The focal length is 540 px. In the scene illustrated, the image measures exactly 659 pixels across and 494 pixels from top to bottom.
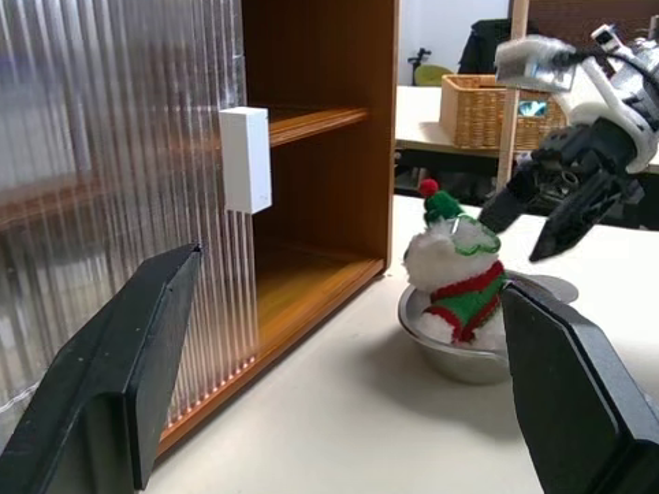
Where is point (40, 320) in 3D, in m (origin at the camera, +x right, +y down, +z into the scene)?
(-0.124, 0.032, 0.229)

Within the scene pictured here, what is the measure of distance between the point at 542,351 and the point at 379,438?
26.4 cm

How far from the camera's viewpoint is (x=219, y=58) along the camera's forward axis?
0.948 feet

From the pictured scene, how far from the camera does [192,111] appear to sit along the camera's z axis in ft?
0.920

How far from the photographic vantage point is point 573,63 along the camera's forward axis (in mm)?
357

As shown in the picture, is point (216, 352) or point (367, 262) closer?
point (216, 352)

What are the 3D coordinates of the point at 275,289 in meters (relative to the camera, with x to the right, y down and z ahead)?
(-0.048, 0.037, 0.476)

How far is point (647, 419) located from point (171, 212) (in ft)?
0.814

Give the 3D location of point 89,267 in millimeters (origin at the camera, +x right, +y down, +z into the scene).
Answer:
(-110, 9, 246)

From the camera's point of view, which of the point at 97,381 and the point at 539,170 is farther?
the point at 539,170

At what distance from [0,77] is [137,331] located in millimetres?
172

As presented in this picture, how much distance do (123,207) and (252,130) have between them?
0.082 m

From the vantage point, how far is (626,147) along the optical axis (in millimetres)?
360

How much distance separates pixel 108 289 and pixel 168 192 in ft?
0.190

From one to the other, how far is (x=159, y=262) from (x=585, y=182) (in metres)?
0.345

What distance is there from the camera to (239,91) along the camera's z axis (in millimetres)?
307

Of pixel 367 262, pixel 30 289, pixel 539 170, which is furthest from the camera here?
pixel 367 262

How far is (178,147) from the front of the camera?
0.912 feet

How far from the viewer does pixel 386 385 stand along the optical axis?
385 mm

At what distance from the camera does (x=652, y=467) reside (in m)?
0.069

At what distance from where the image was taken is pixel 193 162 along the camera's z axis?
288 mm

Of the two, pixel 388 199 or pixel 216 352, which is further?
pixel 388 199

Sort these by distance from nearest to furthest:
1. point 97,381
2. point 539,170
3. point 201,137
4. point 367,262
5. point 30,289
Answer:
point 97,381
point 30,289
point 201,137
point 539,170
point 367,262
